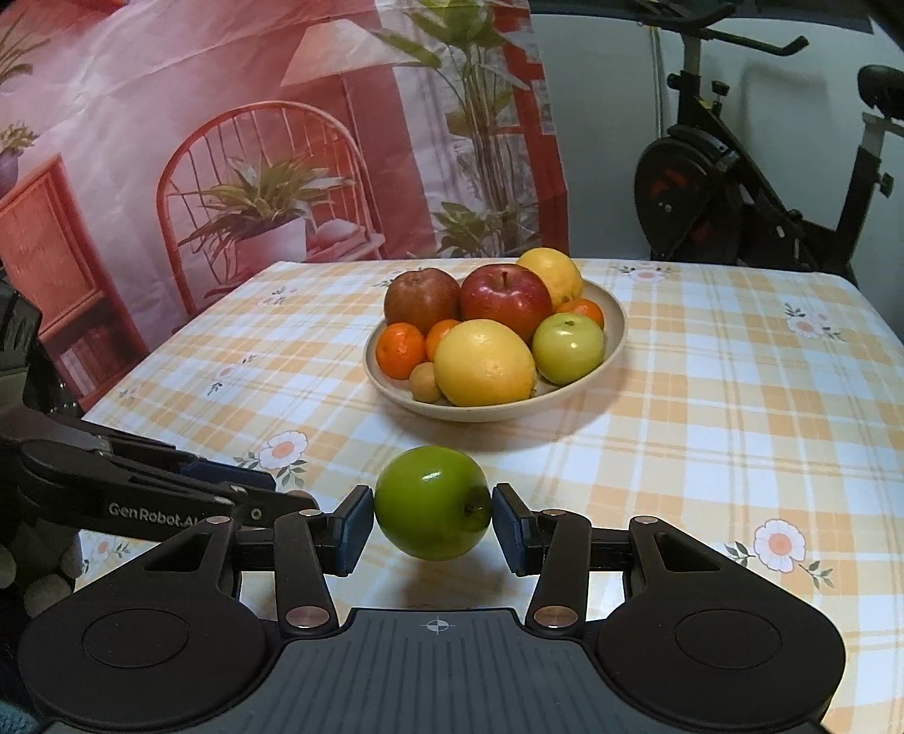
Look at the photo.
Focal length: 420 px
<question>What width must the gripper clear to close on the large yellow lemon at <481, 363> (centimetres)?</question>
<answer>5.9 cm</answer>
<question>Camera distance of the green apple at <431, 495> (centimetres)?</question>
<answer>12.8 cm</answer>
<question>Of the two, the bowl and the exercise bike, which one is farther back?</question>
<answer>the exercise bike</answer>
